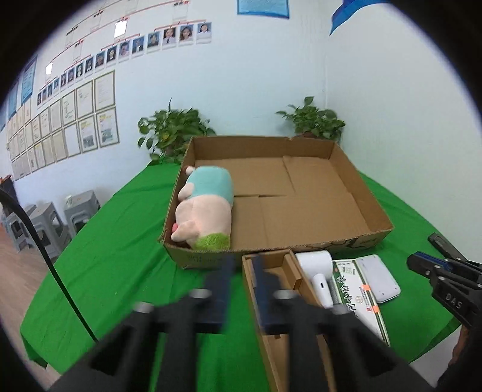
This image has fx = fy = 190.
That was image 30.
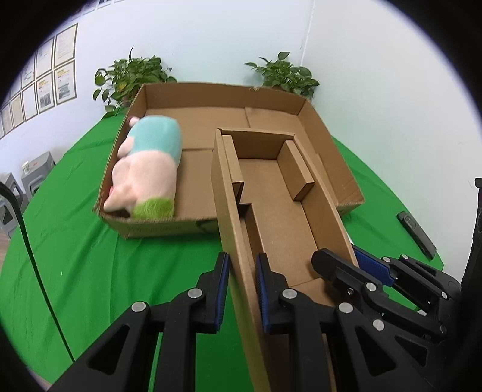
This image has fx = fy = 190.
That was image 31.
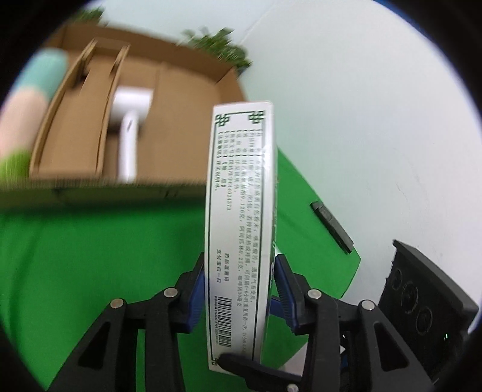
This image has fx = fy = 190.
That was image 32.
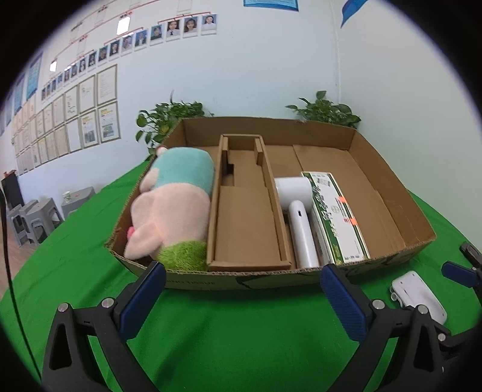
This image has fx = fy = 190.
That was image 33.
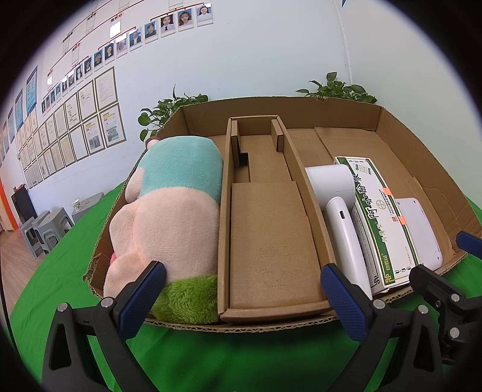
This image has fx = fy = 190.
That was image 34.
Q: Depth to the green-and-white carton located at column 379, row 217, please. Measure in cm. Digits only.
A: 18.9
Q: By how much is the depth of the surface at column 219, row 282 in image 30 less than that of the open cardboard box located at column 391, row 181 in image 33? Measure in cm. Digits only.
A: 16.2
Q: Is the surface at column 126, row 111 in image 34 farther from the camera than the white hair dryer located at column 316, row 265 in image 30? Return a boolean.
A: true
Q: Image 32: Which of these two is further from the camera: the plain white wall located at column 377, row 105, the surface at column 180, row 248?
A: plain white wall located at column 377, row 105
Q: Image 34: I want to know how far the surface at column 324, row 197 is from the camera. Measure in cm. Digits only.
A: 21.0
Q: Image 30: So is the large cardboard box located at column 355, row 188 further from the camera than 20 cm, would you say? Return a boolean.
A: true
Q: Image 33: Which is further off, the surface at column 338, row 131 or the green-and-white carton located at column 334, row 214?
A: surface at column 338, row 131
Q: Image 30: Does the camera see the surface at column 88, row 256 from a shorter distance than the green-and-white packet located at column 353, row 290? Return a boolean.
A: false
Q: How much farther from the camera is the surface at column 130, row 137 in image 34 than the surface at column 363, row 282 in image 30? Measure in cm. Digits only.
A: 103.0
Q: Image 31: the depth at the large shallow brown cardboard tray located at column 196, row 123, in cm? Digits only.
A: 35.3
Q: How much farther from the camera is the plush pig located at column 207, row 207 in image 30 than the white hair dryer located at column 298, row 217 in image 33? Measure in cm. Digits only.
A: 6.4
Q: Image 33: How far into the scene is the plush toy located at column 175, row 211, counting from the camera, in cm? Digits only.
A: 16.4
